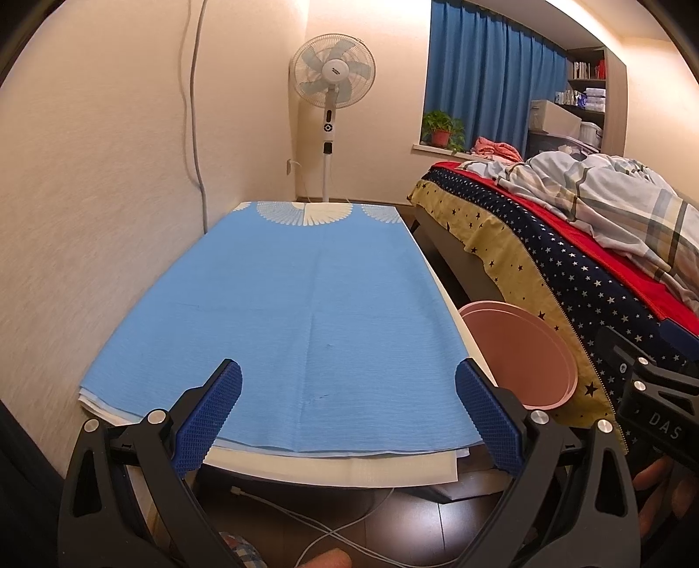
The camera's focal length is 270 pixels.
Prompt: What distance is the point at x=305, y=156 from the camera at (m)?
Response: Estimated at 1.558 meters.

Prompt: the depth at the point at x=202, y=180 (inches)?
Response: Around 18.6 inches.

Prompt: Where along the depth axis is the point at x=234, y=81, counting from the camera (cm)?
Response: 50.0 centimeters from the camera.

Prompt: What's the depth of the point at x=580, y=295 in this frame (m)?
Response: It's 0.332 meters away.

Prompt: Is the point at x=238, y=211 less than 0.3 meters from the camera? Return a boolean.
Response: false

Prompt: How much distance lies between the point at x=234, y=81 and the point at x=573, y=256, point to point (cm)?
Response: My estimate is 85.5 centimeters.

